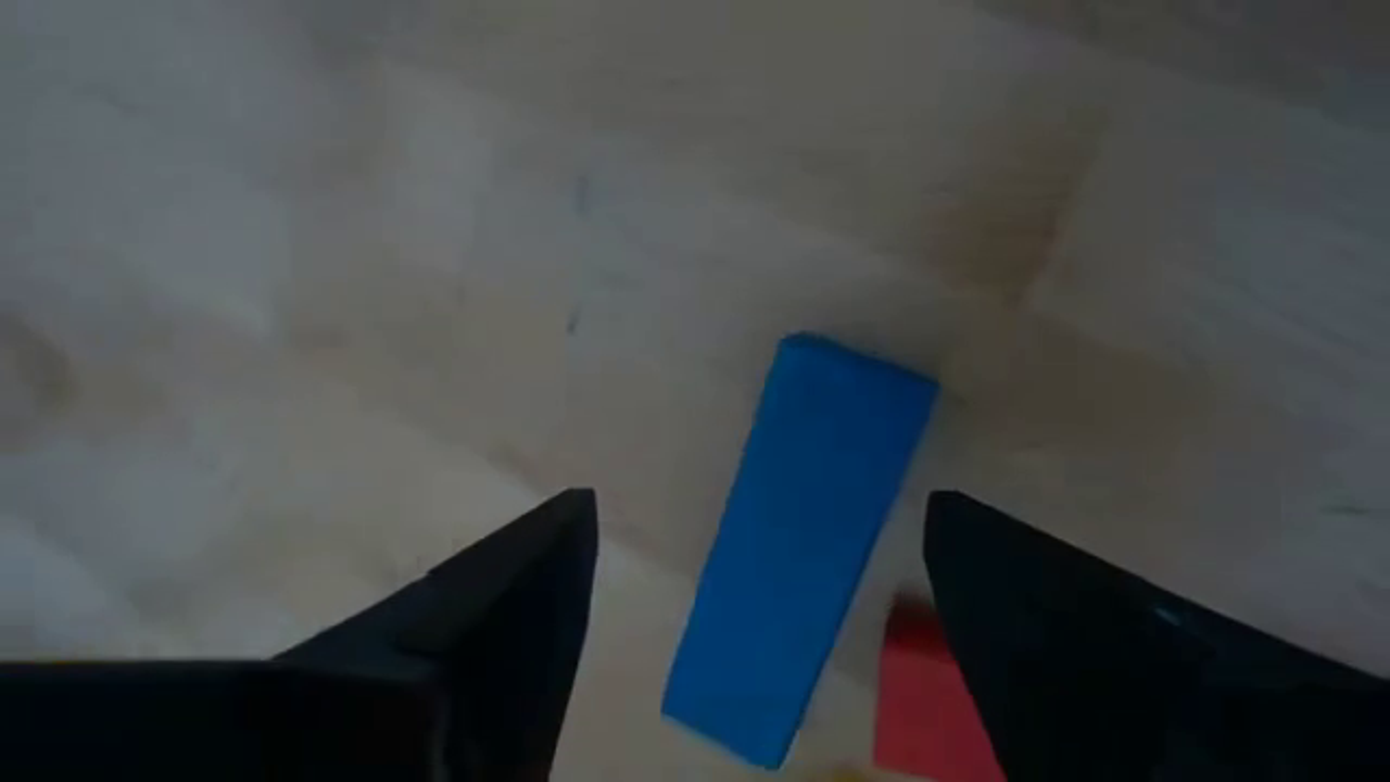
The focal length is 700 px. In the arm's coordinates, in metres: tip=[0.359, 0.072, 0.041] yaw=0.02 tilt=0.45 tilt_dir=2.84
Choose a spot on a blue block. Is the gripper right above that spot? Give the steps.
Blue block: at (802, 541)
Going straight down, the gripper lands at: (813, 464)
Error right in the image ≈ -0.001 m
Error up in the image ≈ -0.015 m
Image right, in the arm's axes = (cos(yaw), sin(yaw)) = (cos(0.02), sin(0.02)) = (1.000, 0.020)
Image up, in the arm's axes = (-sin(yaw), cos(yaw)) = (-0.020, 1.000)
Move = error right × image right + error up × image up = -0.001 × (1.000, 0.020) + (-0.015) × (-0.020, 1.000) = (-0.001, -0.015) m
Goal = tip + move = (0.359, 0.072) + (-0.001, -0.015) = (0.358, 0.057) m
Distance to move = √((-0.001)² + (-0.015)²) = 0.015 m
Lined up (within 0.02 m)? 0.015 < 0.02, so yes
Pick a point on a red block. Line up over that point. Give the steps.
Red block: at (934, 696)
Going straight down, the gripper lands at: (813, 464)
Error right in the image ≈ 0.025 m
Error up in the image ≈ -0.043 m
Image right, in the arm's axes = (cos(yaw), sin(yaw)) = (cos(0.02), sin(0.02)) = (1.000, 0.020)
Image up, in the arm's axes = (-sin(yaw), cos(yaw)) = (-0.020, 1.000)
Move = error right × image right + error up × image up = 0.025 × (1.000, 0.020) + (-0.043) × (-0.020, 1.000) = (0.026, -0.042) m
Goal = tip + move = (0.359, 0.072) + (0.026, -0.042) = (0.385, 0.030) m
Distance to move = √(0.026² + (-0.042)²) = 0.049 m
Lined up before moving (within 0.02 m)? 0.049 ≥ 0.02, so no
